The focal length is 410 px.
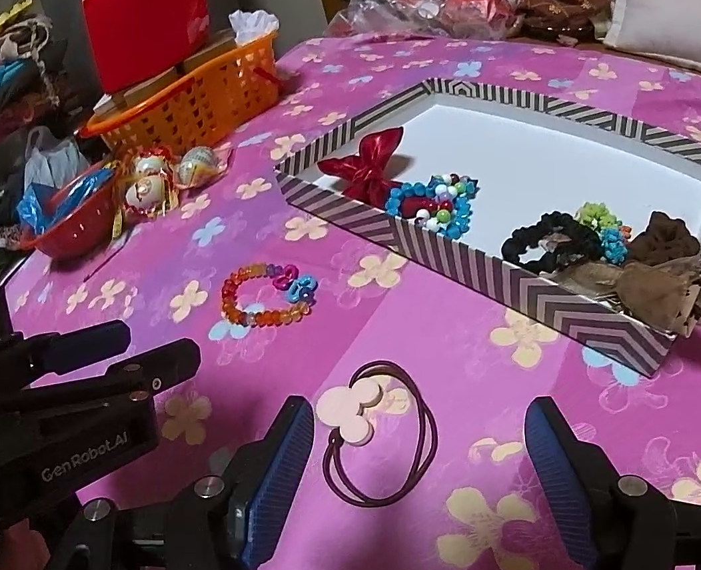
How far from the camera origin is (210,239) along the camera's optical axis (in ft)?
1.22

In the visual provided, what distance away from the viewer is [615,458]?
0.485 feet

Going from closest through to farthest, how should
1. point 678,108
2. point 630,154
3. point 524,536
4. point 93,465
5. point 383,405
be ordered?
point 93,465
point 524,536
point 383,405
point 630,154
point 678,108

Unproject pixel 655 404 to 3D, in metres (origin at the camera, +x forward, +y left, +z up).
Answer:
(0.157, -0.150, -0.059)

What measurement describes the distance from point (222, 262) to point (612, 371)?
0.30 meters

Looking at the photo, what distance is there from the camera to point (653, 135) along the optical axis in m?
0.27

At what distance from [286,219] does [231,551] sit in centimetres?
31.2

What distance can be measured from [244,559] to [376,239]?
0.803ft

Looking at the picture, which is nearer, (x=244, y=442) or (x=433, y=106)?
(x=244, y=442)

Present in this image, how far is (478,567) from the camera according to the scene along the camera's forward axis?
0.14m

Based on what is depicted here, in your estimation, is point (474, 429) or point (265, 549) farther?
point (474, 429)

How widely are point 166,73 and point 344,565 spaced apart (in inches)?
22.41

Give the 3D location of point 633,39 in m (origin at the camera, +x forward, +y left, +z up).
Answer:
(0.599, -0.569, 0.538)

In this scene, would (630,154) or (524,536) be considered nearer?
(524,536)

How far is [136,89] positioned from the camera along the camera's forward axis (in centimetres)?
45.2

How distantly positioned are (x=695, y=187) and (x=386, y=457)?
0.33 m

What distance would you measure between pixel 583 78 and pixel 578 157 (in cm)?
25.6

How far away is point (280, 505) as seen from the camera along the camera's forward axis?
8.5cm

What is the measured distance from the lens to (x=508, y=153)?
1.107 feet

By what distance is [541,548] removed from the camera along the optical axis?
0.13 metres

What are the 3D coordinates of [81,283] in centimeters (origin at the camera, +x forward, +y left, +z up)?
(40.0, 31.2, 0.5)

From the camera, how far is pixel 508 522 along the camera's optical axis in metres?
0.15

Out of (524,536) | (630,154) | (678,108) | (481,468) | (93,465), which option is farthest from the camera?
(678,108)
